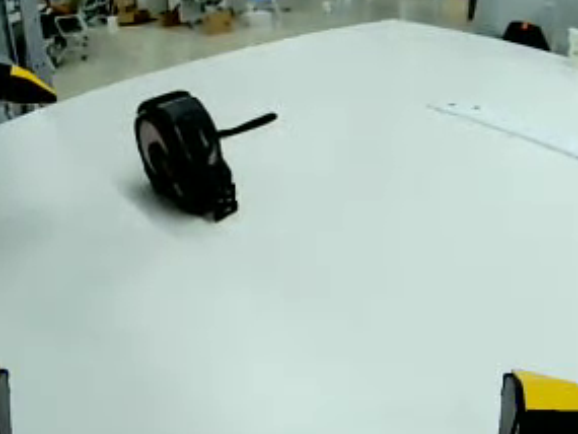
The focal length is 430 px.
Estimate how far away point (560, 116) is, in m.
0.463
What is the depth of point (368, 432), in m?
0.167
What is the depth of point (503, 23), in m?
1.021
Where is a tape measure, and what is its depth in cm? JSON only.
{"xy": [177, 134], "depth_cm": 31.8}
